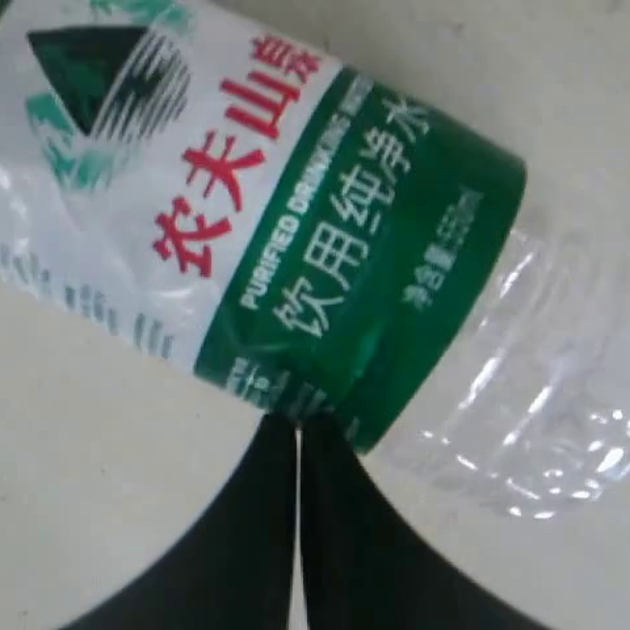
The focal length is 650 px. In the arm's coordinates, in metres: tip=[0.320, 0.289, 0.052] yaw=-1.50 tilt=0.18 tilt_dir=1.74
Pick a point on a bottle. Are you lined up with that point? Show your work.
Bottle: at (163, 167)
Spot straight below the gripper: (339, 343)
Offset right in the picture ≈ -0.027 m
Offset up in the picture ≈ 0.051 m
Picture right, in the arm's axes = (cos(yaw), sin(yaw)) = (cos(-1.50), sin(-1.50)) = (0.071, -0.997)
Picture up, in the arm's axes = (-sin(yaw), cos(yaw)) = (0.997, 0.071)
Move = offset right × picture right + offset up × picture up = -0.027 × (0.071, -0.997) + 0.051 × (0.997, 0.071) = (0.049, 0.031) m
Target = tip + move = (0.320, 0.289) + (0.049, 0.031) = (0.369, 0.320) m
Length of the move = √(0.049² + 0.031²) = 0.058 m
Lined up (within 0.02 m)? 0.058 ≥ 0.02, so no
